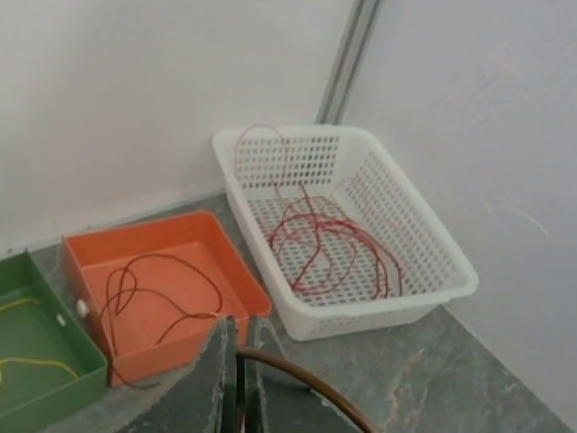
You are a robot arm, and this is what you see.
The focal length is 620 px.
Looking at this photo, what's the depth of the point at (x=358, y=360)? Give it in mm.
762 mm, roughly.

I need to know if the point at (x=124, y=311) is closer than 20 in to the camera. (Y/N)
N.

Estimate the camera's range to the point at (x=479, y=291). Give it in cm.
Estimated at 87.5 cm.

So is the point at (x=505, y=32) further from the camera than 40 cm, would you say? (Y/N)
Y.

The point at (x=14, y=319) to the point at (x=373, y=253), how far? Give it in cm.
About 49.5 cm apart.

